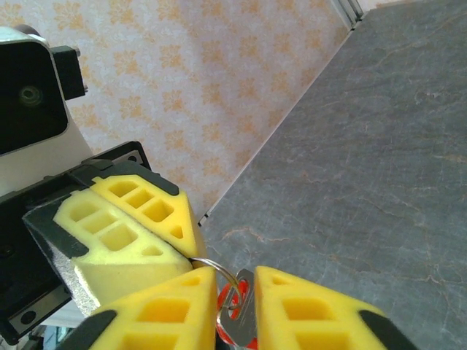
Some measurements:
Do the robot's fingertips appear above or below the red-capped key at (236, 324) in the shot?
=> above
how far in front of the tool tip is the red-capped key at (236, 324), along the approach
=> 0.8 centimetres
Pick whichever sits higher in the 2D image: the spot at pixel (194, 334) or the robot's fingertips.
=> the robot's fingertips
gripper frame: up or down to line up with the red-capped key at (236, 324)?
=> down
